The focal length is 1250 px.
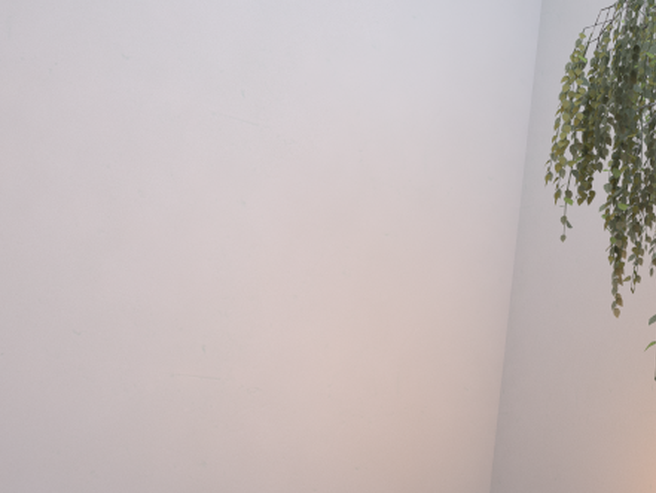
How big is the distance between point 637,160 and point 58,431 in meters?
2.01

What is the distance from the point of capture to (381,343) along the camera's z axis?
4.95 meters

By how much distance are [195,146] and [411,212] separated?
0.90 meters

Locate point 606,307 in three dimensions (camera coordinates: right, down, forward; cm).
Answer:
(104, 24, 491)

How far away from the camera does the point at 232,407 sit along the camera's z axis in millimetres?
4572

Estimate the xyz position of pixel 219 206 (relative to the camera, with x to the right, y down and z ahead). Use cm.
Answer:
(-34, -13, 460)

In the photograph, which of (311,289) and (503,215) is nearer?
(311,289)

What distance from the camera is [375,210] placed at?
498cm

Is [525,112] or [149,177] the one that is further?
[525,112]

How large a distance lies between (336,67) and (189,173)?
28.4 inches

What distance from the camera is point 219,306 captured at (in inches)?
180

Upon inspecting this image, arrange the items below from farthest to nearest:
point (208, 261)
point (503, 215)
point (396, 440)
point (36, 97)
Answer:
1. point (503, 215)
2. point (396, 440)
3. point (208, 261)
4. point (36, 97)

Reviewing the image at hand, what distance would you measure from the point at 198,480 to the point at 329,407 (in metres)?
0.54

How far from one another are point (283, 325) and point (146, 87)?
2.98ft

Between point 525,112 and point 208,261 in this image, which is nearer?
point 208,261

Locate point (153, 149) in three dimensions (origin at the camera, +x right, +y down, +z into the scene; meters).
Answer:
(-0.52, -0.31, 4.49)

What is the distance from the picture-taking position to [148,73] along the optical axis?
177 inches

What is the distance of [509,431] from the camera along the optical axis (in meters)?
5.20

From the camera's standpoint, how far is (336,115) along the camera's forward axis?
491cm

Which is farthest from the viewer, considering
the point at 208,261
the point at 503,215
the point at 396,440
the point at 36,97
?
the point at 503,215

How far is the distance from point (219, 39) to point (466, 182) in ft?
3.77

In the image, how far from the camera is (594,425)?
15.9ft

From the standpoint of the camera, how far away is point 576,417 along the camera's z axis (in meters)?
4.92
